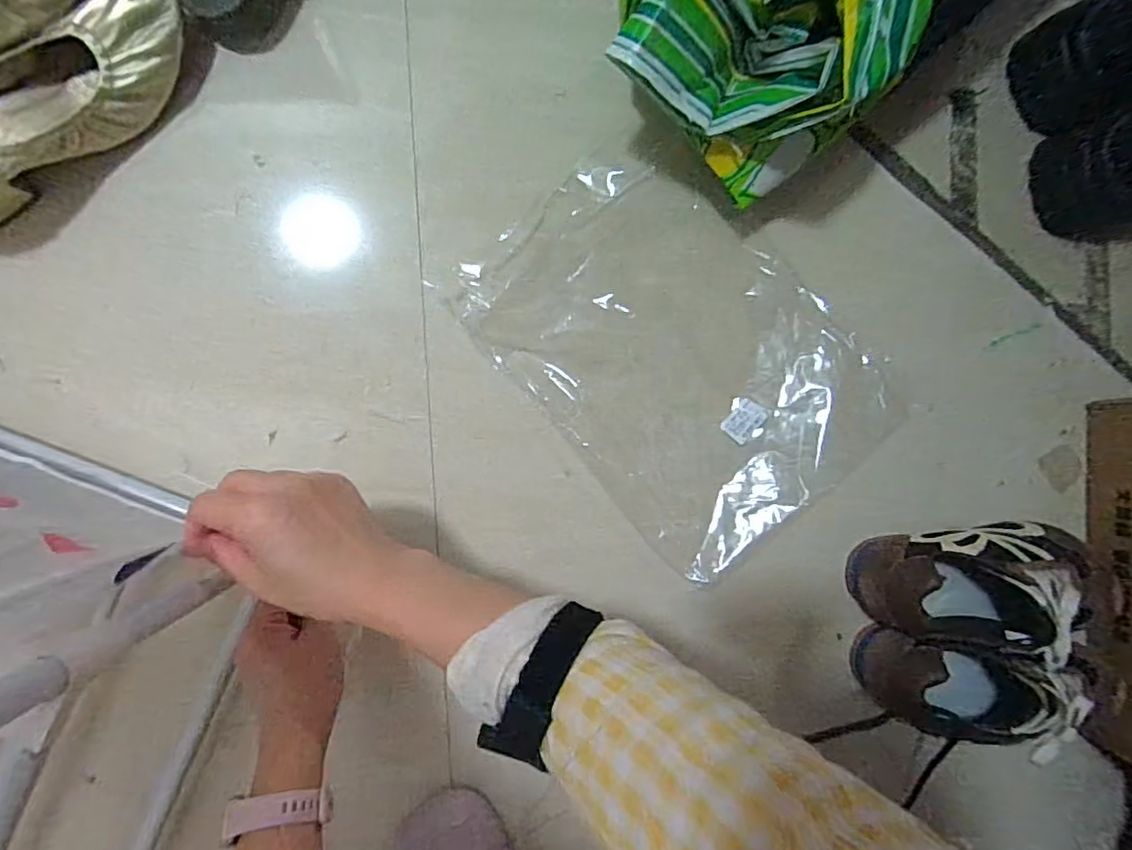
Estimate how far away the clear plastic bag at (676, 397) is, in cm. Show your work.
Opposite edges: (544, 201), (808, 506)
Real size ≈ 34.6 cm
Size in the image = √((808 − 544)² + (506 − 201)²) = 403 px
Focal length ≈ 570 px
Depth = focal length × real size / size in the image = 570 × 34.6 / 403 = 48.9 cm
